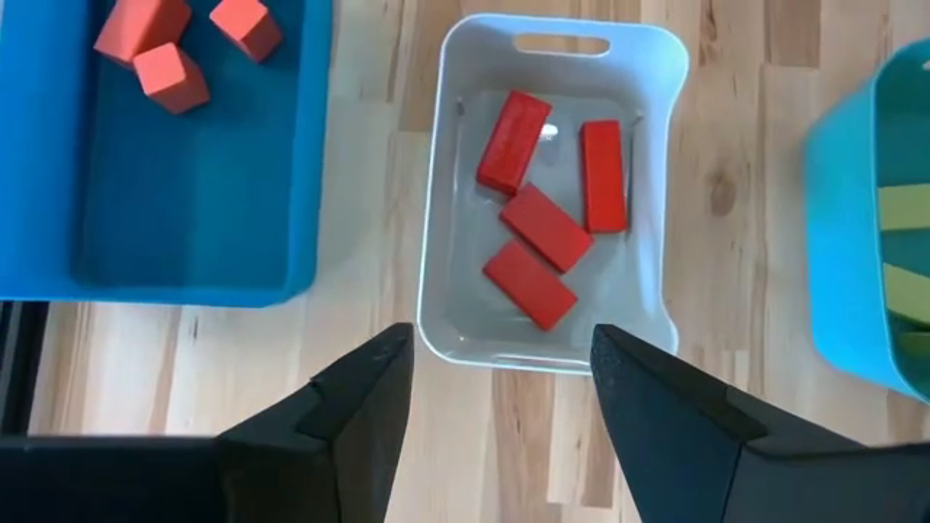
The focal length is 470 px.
In a pixel editor, which arrow, right or left, would you hold to drag a marker placed on the orange block located at (147, 22) over to the red bar block located at (602, 146)?
right
To tow the orange block located at (147, 22) over to the red bar block located at (602, 146), which way should the robot drag it, left or right?
right
